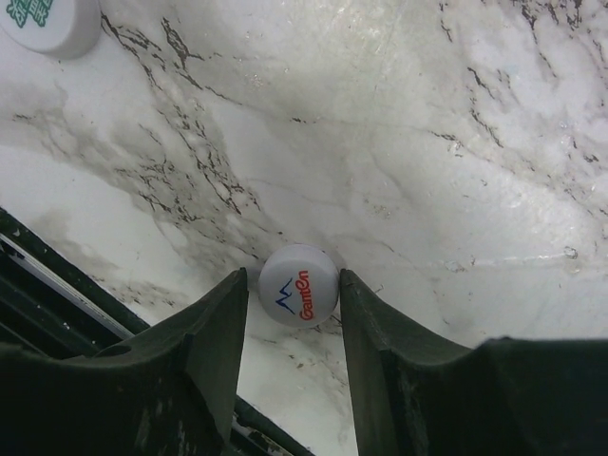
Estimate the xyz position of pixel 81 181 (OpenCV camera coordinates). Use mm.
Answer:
(-90, -19, 147)

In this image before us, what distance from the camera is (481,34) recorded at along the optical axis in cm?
11.9

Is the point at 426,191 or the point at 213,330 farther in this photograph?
the point at 426,191

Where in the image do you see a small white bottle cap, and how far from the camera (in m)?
(298, 285), 0.139 m

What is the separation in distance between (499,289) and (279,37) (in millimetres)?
126

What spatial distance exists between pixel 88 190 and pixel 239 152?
0.065 m

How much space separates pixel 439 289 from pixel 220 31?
12.6cm

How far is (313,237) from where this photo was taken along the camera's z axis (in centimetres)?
14.7

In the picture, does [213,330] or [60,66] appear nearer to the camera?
[213,330]

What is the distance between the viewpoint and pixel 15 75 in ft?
0.442

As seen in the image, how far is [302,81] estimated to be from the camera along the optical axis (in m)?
0.128

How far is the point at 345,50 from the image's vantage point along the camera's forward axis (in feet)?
0.407

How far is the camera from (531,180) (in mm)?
133

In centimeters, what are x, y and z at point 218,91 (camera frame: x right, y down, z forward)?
(-3.1, -4.9, 13.1)

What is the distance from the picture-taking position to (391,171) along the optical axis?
5.36 inches

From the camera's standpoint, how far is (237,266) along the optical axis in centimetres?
15.4

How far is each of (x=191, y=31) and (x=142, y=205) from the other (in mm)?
67

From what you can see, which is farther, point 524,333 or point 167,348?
point 524,333
